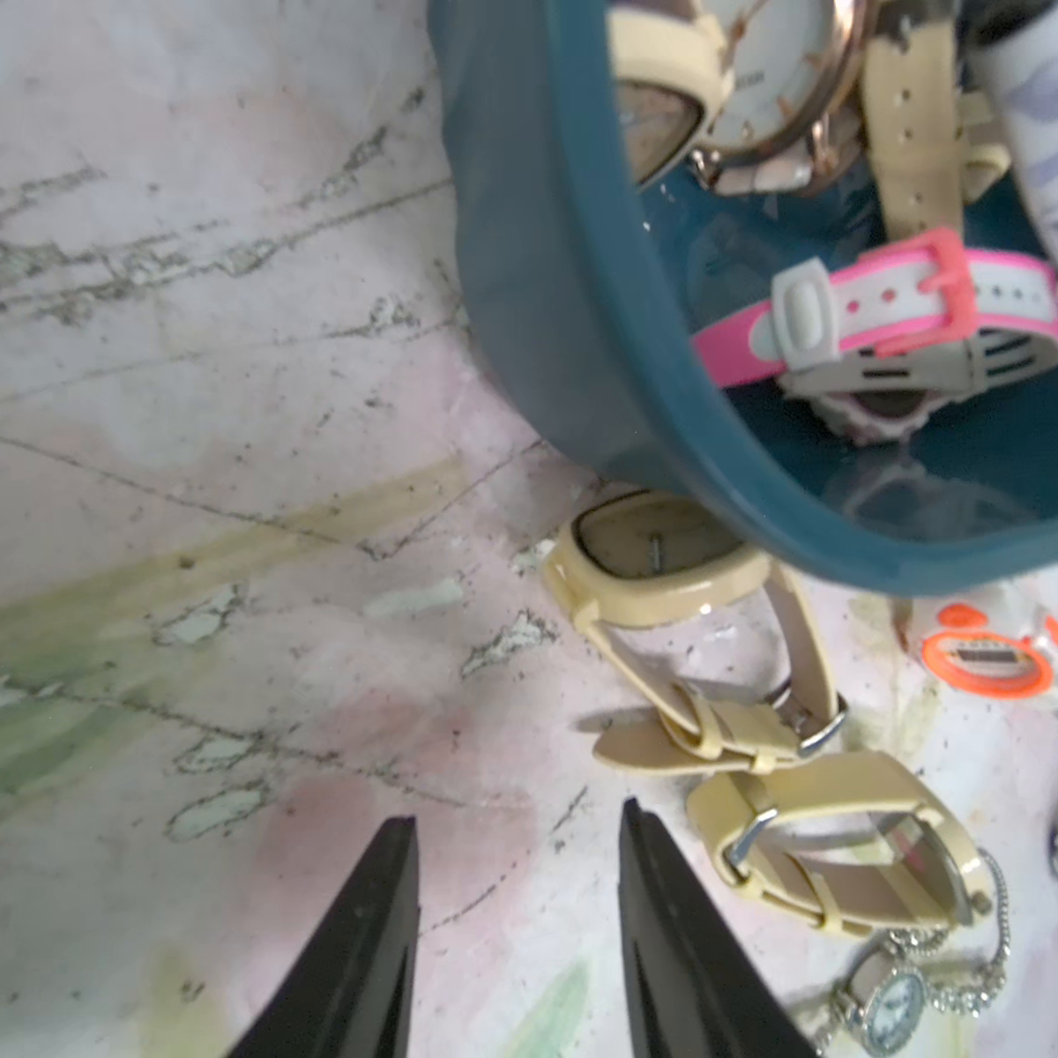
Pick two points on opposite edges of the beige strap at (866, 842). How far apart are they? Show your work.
True size ≈ 5.8 cm
Edges: (712, 860), (964, 832)
Apparent size = sqrt((964 - 712)^2 + (860 - 832)^2) = 254 px
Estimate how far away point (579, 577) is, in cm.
10.0
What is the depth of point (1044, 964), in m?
0.206
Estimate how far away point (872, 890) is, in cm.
14.8
